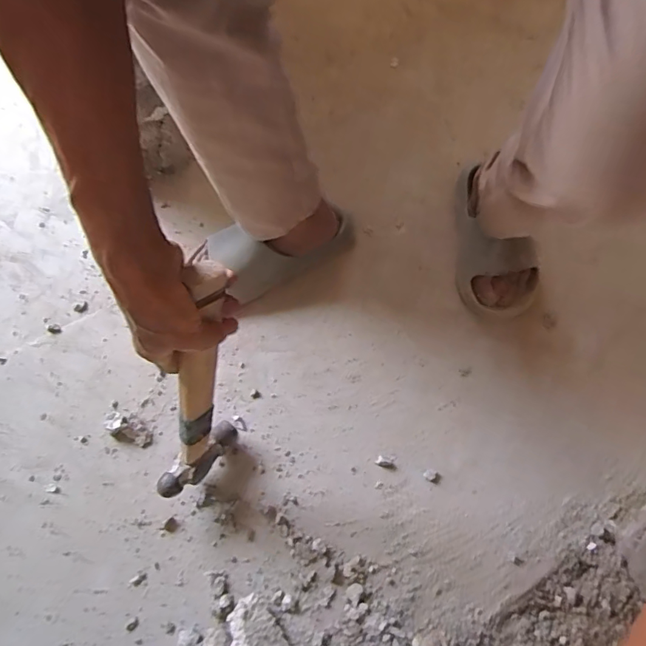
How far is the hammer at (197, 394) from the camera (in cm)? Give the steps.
Opposite edges: (208, 260), (179, 494)
Actual size across the view ≈ 23.4 cm
Size in the image = √((208 - 179)² + (494 - 260)²) = 236 px
Focal length ≈ 490 px
Distance from the camera = focal length × actual size / size in the image = 490 × 23.4 / 236 = 48.6 cm
